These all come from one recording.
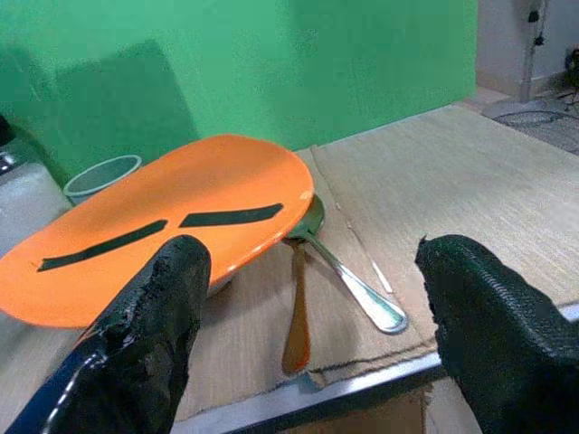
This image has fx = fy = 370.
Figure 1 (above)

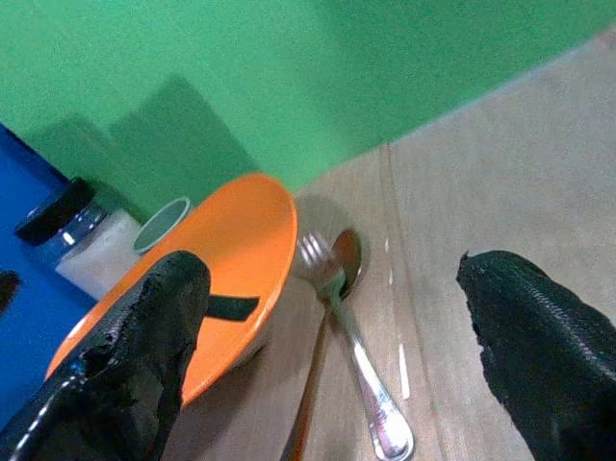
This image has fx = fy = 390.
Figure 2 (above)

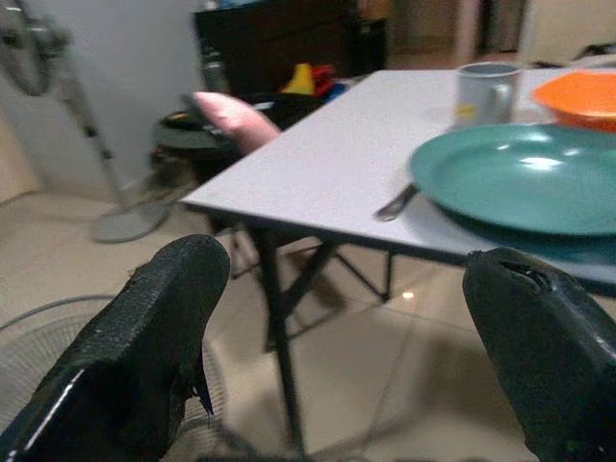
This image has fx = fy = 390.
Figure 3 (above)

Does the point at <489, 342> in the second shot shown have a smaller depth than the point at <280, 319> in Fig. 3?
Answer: yes
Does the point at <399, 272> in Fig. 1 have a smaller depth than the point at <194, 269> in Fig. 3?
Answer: no
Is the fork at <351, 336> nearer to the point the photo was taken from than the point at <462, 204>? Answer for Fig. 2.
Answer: yes
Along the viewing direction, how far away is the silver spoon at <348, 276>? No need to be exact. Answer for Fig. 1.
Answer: 28 centimeters
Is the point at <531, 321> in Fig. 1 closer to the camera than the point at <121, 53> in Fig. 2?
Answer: yes
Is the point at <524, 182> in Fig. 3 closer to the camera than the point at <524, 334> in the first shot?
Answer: no
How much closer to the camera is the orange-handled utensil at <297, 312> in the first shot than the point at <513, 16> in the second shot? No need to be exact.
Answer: 8 centimeters
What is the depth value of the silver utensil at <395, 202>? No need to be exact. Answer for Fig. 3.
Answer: 41 centimeters
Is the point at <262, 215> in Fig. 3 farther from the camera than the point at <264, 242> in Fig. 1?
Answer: yes
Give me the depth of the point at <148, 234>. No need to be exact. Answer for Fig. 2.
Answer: 47 centimeters
